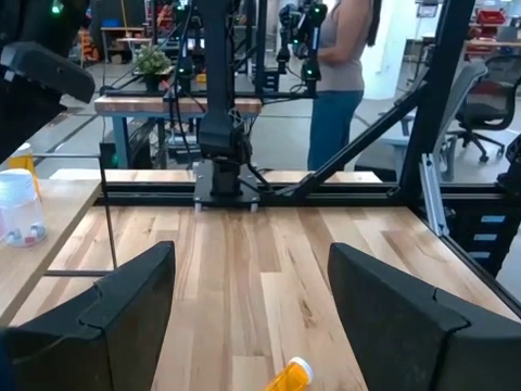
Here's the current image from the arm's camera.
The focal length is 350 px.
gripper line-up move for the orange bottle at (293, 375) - right: 2.1 inches / down: 8.7 inches
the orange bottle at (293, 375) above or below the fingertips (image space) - below
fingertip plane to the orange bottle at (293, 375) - 6.5 inches
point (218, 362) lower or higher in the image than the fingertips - lower
